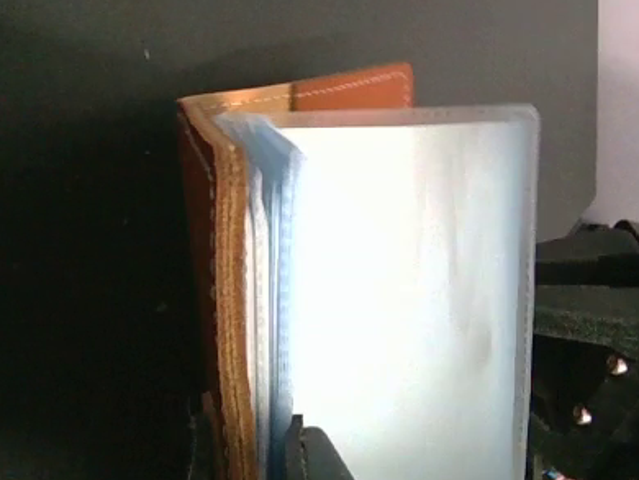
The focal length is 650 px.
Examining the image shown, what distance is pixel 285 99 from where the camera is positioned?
148 mm

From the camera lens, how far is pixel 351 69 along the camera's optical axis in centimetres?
20.0

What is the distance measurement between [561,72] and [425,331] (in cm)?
36.8

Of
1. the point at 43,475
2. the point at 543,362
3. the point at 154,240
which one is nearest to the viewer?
the point at 43,475

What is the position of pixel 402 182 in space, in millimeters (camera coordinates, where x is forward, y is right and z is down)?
(132, 16, -11)

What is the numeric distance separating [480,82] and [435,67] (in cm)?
5.9

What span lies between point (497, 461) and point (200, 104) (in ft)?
0.33

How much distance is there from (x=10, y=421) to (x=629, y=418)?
0.562ft

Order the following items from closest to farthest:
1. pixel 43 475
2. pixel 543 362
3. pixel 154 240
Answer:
pixel 43 475, pixel 154 240, pixel 543 362

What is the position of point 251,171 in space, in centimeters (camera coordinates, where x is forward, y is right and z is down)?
(8.9, -0.9, -1.0)

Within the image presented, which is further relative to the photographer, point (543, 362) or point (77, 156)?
point (543, 362)

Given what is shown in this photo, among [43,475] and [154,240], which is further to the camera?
[154,240]

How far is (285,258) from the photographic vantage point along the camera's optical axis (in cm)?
9.1

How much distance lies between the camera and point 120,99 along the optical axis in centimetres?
12.1

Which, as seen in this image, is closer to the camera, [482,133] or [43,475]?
[43,475]

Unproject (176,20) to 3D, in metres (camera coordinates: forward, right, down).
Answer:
(0.133, -0.030, -0.047)

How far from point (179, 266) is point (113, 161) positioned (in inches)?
1.14

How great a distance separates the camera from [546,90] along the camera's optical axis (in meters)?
0.42

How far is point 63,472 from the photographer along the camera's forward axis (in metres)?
0.12

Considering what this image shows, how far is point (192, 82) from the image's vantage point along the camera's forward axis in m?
0.14

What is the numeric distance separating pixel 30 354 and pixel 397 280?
0.240ft

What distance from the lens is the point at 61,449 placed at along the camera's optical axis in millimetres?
114

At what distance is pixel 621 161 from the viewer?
0.64m
